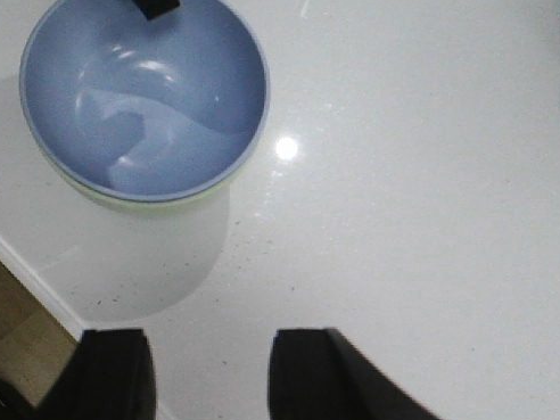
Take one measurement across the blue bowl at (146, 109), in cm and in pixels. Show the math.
True size ~ 13.3 cm
Edge pixels: (21, 93), (265, 89)
Size in the image = sqrt((265 - 21)**2 + (93 - 89)**2) = 244 px
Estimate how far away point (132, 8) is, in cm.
33.3
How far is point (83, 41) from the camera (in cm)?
33.2
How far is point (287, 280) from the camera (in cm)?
34.3
